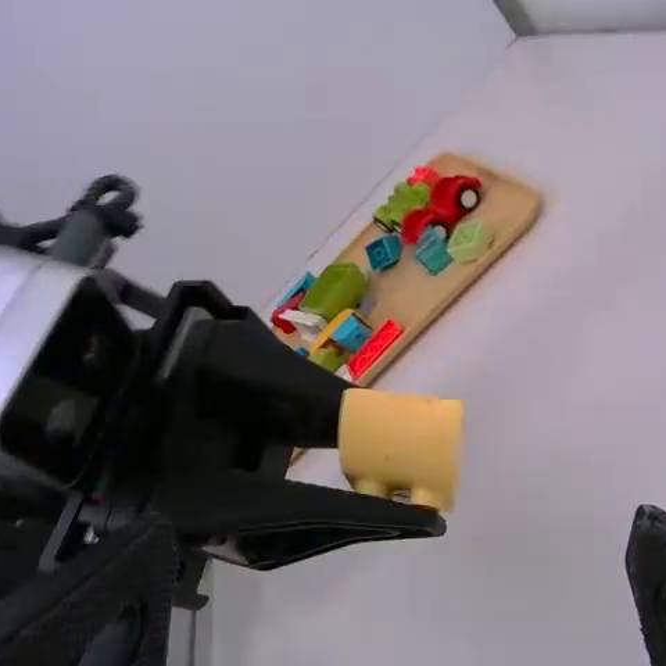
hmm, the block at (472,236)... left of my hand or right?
right
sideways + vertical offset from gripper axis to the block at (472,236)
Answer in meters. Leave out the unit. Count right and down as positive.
0.066, 0.058
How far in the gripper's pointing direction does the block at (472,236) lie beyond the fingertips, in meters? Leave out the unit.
0.412
